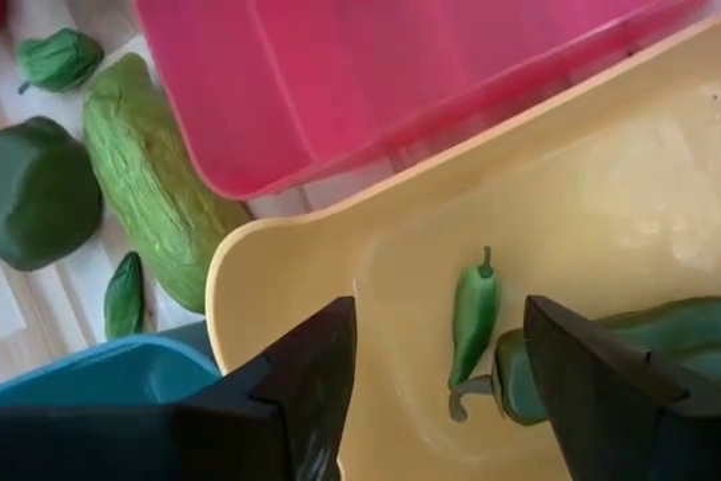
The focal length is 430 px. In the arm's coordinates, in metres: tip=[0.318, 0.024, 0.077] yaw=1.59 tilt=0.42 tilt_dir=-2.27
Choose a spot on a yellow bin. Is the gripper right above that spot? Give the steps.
Yellow bin: at (662, 159)
Spot straight below the gripper: (480, 276)
Error right in the picture ≈ 0.064 m
Error up in the picture ≈ 0.045 m
Picture right, in the arm's axes = (cos(yaw), sin(yaw)) = (cos(1.59), sin(1.59)) = (-0.019, 1.000)
Picture up, in the arm's axes = (-sin(yaw), cos(yaw)) = (-1.000, -0.019)
Move = error right · picture right + error up · picture up = 0.064 · (-0.019, 1.000) + 0.045 · (-1.000, -0.019) = (-0.046, 0.063) m
Target = tip + move = (0.318, 0.024) + (-0.046, 0.063) = (0.272, 0.087) m
Length of the move = √((-0.046)² + 0.063²) = 0.078 m
Lined up (within 0.02 m)? 0.078 ≥ 0.02, so no
